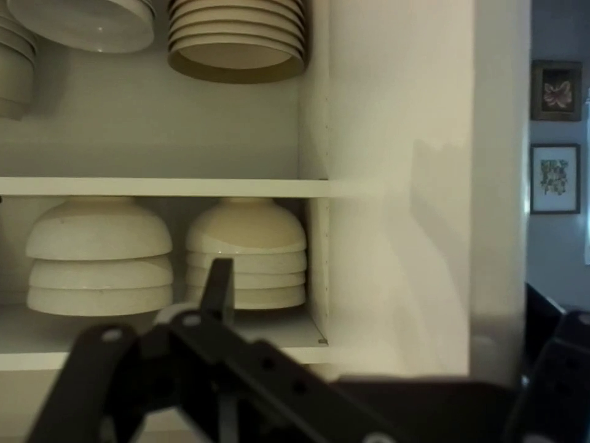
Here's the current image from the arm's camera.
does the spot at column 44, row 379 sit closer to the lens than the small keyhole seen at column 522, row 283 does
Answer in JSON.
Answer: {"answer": null}
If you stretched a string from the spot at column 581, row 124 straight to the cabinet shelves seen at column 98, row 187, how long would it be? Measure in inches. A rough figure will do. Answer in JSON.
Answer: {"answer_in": 128}
